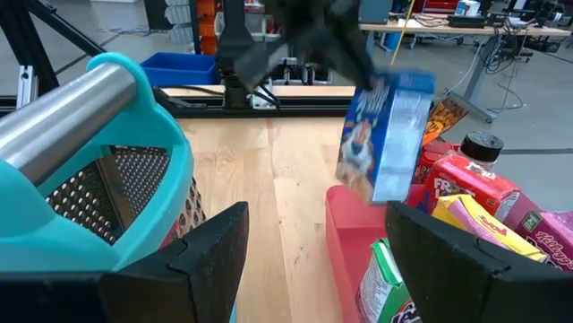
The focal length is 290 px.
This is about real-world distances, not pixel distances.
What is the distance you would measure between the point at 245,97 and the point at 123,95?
18.91 inches

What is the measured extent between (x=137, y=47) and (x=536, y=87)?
189.39 inches

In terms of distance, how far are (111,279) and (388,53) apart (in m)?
4.297

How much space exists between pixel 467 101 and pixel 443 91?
297 millimetres

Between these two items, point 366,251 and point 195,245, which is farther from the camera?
point 366,251

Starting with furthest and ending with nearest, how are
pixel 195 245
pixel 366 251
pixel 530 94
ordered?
1. pixel 530 94
2. pixel 366 251
3. pixel 195 245

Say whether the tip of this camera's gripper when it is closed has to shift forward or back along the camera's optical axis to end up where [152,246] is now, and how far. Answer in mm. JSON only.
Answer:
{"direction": "forward", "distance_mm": 27}

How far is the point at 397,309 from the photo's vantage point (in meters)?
0.207

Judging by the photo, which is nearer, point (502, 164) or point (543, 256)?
point (543, 256)

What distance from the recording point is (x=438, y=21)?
2.197m

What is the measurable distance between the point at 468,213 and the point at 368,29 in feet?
6.702

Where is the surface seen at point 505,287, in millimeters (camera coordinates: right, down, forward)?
(41, 24, 54)

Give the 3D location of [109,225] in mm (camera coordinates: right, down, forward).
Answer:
(-147, 52, 237)

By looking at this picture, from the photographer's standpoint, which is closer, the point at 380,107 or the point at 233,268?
the point at 233,268

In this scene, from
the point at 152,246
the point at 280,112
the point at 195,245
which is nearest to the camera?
the point at 195,245

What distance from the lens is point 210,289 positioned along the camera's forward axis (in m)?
0.069

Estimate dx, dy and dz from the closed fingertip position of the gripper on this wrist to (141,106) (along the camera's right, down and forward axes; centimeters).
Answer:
(-9.9, -5.2, 6.4)

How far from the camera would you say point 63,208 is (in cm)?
18.7

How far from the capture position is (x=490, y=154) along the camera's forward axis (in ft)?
1.193

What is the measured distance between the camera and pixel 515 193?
284 millimetres

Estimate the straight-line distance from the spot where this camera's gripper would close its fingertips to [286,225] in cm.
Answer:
28.8

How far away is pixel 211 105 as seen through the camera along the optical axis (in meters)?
0.651

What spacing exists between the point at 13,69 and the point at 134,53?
1098 mm

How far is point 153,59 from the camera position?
88.89 inches

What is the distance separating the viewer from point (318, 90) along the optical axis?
2.561ft

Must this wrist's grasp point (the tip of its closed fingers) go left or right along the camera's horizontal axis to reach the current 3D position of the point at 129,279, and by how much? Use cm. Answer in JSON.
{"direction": "left", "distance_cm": 3.3}

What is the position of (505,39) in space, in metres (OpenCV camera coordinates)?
(1.773, -0.998, 2.334)
